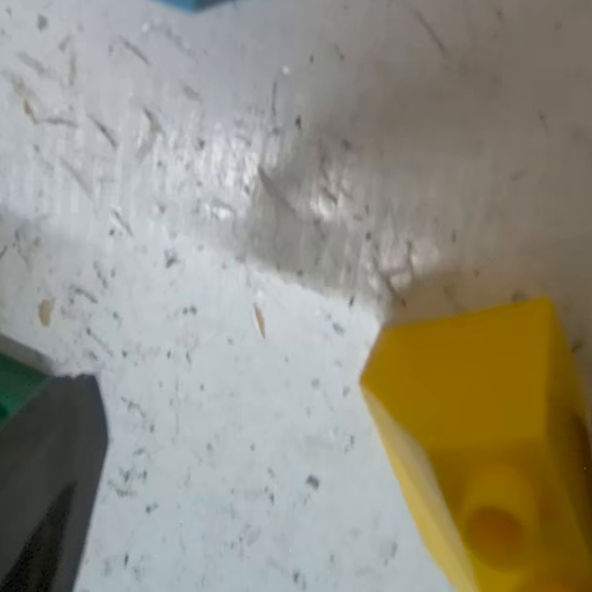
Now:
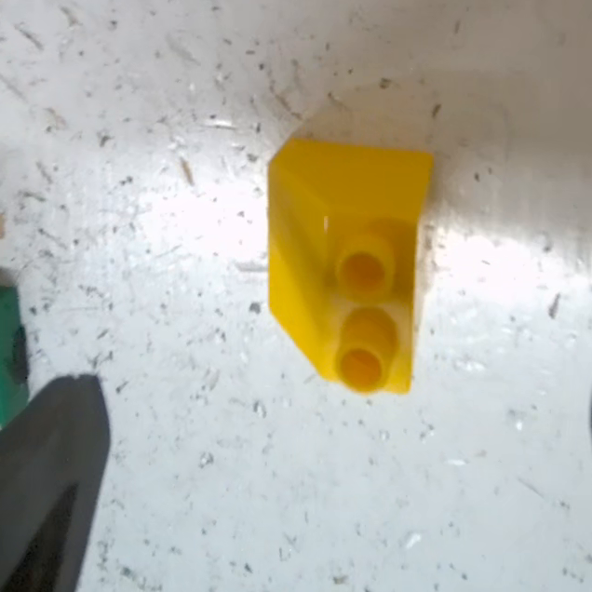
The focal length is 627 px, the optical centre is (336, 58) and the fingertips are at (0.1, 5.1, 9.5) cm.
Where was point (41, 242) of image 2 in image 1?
[87, 342]
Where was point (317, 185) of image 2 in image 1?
[408, 416]
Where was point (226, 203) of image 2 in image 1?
[300, 366]
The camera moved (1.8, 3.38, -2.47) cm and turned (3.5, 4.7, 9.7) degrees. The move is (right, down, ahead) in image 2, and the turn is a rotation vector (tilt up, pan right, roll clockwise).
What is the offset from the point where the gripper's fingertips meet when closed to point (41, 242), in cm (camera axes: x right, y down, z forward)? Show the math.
Same point in image 1: (87, 342)
Lens distortion: small
Corrected for the turn = (87, 342) rotated by (-3.5, -4.7, -9.7) degrees = (75, 446)
Parallax in y = 446 − 242 = 204 px
Pixels from centre = 446 − 58 = 388 px
Depth = (focal length × move down − pixels from centre × move ahead) ÷ parallax = (627 × 3.38 − 388 × (-2.47)) ÷ 204 = (2119.26 − (-958.36)) ÷ 204 = 3077.62 ÷ 204 = 15.1 cm
Right of the camera ≈ -7.1 cm
Down from the camera ≈ 4.1 cm
From the fingertips = (right, down, depth) − fingertips = (-7.1, 4.1, 15.1) − (0.1, 5.1, 9.5) = (-7.2, -1.0, 5.6) cm
Between the fingers? no
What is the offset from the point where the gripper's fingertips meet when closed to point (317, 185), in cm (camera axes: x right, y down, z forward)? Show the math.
Same point in image 1: (408, 416)
Lens distortion: small
Corrected for the turn = (408, 416) rotated by (-3.5, -4.7, -9.7) degrees = (422, 451)
Parallax in y = 451 − 185 = 266 px
Pixels from centre = 451 − 58 = 393 px
Depth = (focal length × move down − pixels from centre × move ahead) ÷ parallax = (627 × 3.38 − 393 × (-2.47)) ÷ 266 = (2119.26 − (-970.71)) ÷ 266 = 3089.97 ÷ 266 = 11.6 cm
Right of the camera ≈ -0.3 cm
Down from the camera ≈ 2.2 cm
From the fingertips = (right, down, depth) − fingertips = (-0.3, 2.2, 11.6) − (0.1, 5.1, 9.5) = (-0.4, -2.9, 2.1) cm
Between the fingers? no
